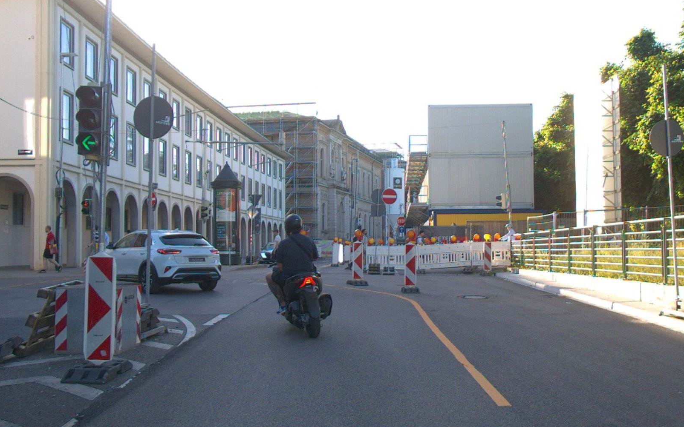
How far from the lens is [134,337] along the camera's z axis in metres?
8.68

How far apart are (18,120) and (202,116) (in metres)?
24.0

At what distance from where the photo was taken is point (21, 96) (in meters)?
29.0

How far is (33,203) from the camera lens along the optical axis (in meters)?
34.5

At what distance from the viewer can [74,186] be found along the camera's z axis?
31.2 metres

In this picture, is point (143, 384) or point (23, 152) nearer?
point (143, 384)

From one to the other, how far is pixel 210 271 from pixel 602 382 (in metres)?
11.5

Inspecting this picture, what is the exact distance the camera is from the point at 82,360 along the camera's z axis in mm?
7087

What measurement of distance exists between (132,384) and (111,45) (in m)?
4.23

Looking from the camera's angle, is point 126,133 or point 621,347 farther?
point 126,133

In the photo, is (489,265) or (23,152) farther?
(23,152)

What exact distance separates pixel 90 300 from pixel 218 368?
1.48m

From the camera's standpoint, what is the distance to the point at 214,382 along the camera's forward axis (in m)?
6.86

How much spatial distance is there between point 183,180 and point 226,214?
35.4ft

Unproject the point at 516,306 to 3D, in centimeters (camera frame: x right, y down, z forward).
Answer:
(356, 180, 1384)

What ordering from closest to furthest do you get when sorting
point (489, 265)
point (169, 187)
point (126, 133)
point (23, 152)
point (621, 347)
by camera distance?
point (621, 347) < point (489, 265) < point (23, 152) < point (126, 133) < point (169, 187)

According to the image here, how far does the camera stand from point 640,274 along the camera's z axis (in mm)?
15012

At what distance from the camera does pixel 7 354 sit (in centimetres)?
758

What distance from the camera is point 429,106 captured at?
3995 cm

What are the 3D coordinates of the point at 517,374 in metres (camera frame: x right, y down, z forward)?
(1.86, 1.63, 7.22)

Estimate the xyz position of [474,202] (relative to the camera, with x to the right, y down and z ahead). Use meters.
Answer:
(7.62, -0.64, 39.44)

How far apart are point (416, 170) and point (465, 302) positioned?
114 ft

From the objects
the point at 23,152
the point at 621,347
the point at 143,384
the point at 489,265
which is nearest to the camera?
the point at 143,384
